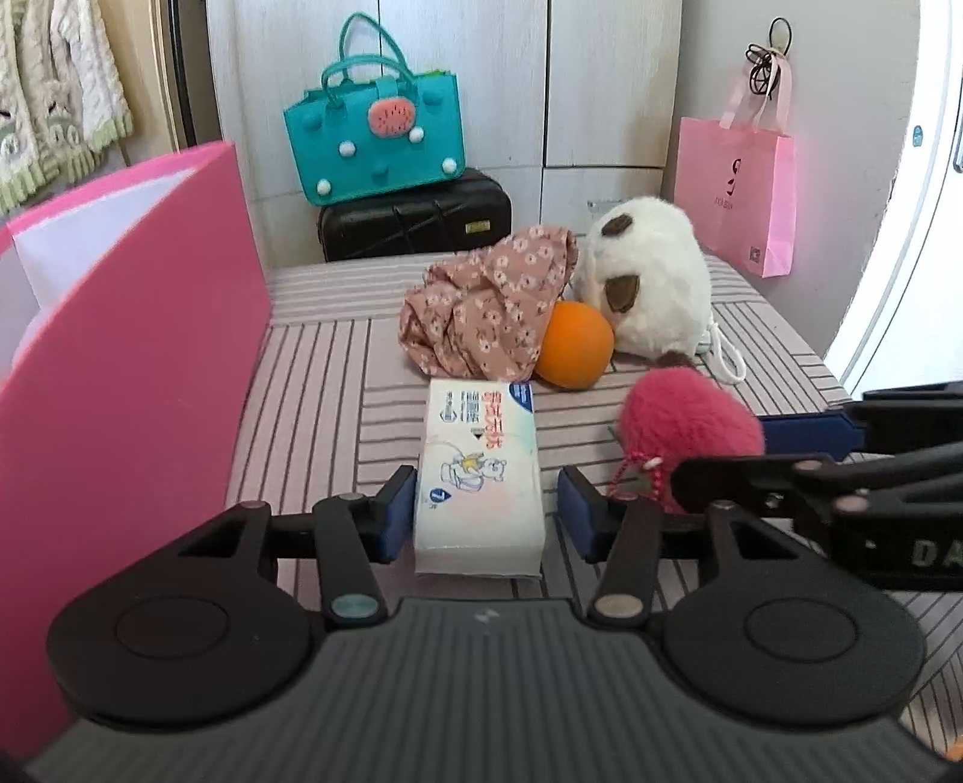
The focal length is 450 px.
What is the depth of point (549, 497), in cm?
16.7
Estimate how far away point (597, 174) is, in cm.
100.1
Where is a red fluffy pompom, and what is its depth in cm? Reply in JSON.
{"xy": [687, 421], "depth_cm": 13.5}
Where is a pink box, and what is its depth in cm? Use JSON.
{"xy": [121, 361], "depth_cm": 9.6}
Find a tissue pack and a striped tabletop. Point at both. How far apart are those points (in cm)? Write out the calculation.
Tissue pack: at (479, 475), depth: about 14.9 cm
Striped tabletop: at (313, 385), depth: about 21.1 cm
Gap in the image plane: about 8.7 cm
Depth gap = 21.1 - 14.9 = 6.2 cm
Distance = sqrt(gap in the image plane^2 + depth gap^2) = sqrt(8.7^2 + 6.2^2) = 10.7 cm
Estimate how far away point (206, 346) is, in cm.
15.7
